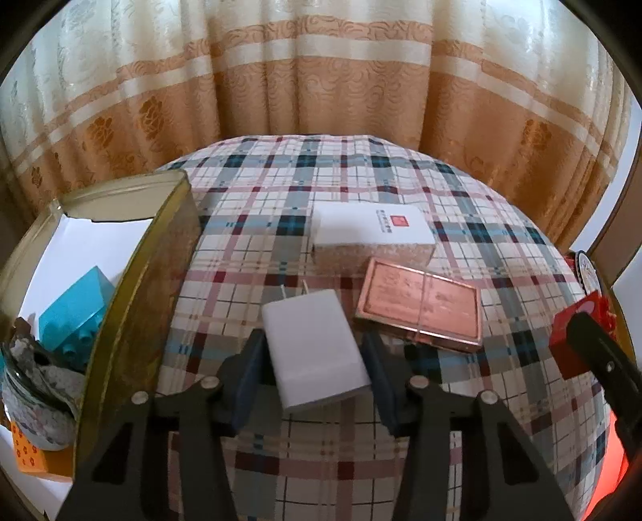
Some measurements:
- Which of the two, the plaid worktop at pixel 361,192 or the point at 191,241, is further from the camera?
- The plaid worktop at pixel 361,192 is further.
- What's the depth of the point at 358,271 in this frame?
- It's about 14.9 cm away.
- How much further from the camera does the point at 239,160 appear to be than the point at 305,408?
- I'd say 15.8 cm.
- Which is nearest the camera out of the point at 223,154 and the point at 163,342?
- The point at 163,342, I think.
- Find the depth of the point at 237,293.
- It's roughly 14.6 cm from the lens.
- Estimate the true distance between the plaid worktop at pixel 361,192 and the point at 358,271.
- 9.6 cm
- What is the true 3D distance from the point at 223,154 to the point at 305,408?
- I'd say 28.1 cm.
